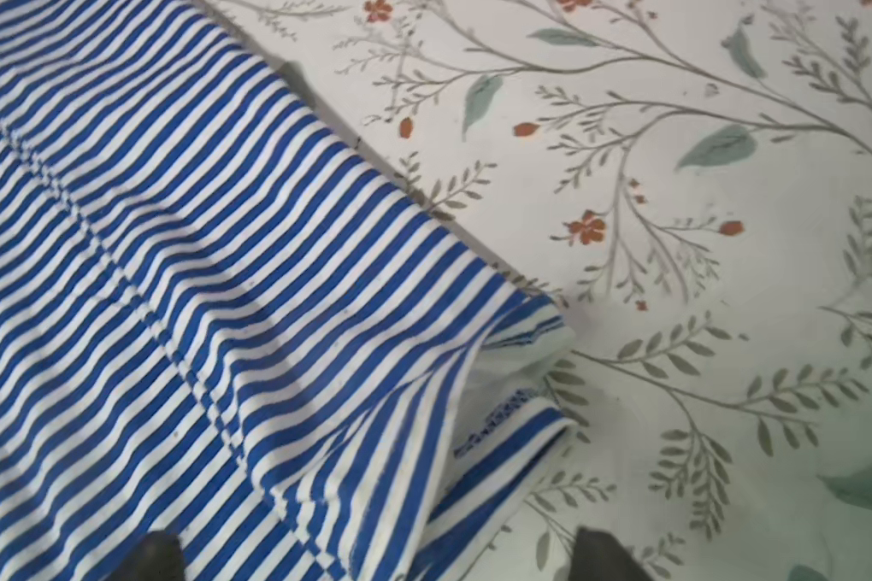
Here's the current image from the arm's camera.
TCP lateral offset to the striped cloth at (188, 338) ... left 7.4 centimeters
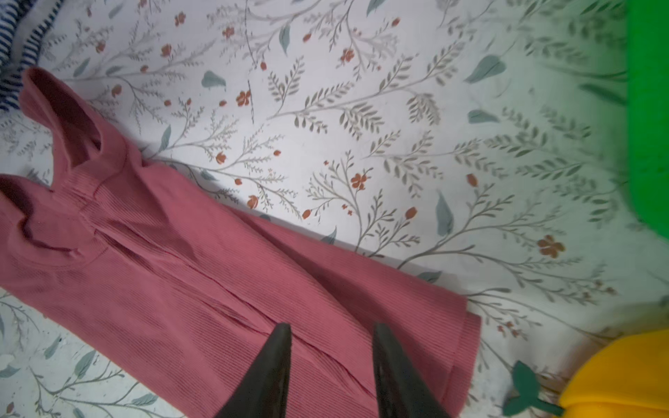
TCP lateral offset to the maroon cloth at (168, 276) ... left 14.5 centimeters
